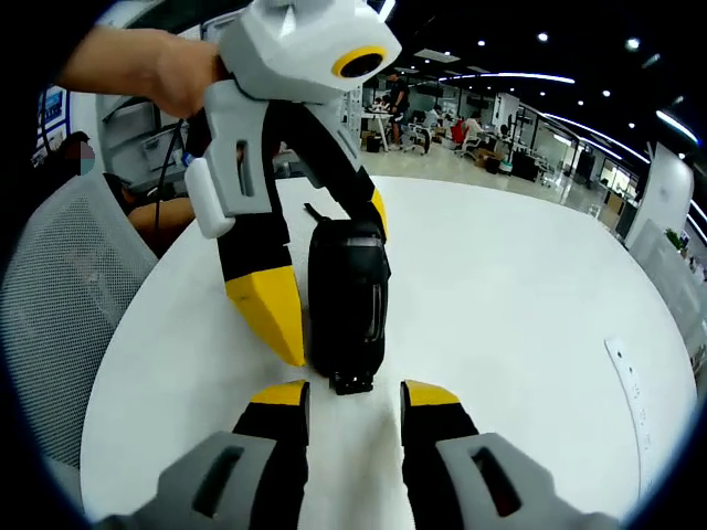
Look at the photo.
The camera is separated from the end hook at (x=351, y=383) by 0.14 m.
The camera is separated from the surface at (x=365, y=413) by 0.13 m.
The surface at (x=246, y=358) appears at a camera distance of 0.16 m.
The range from the camera to the surface at (x=512, y=438) is 0.11 m.
The image puts the surface at (x=423, y=158) at a depth of 3.59 m.
